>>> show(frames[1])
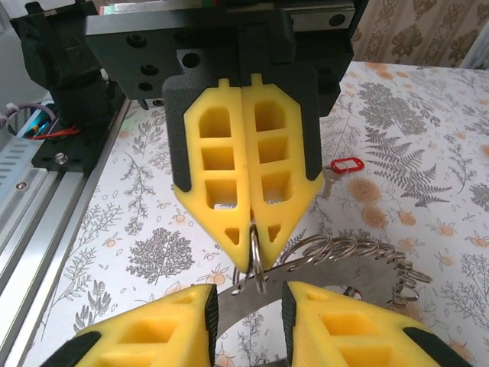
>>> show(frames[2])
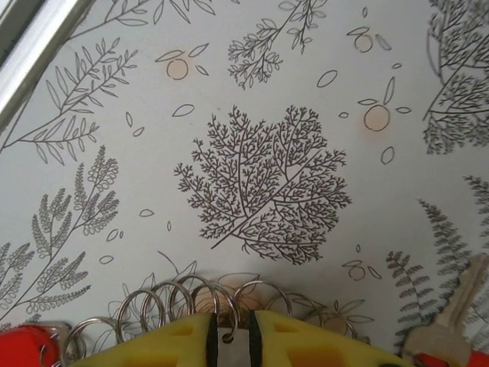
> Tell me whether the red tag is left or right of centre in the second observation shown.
left
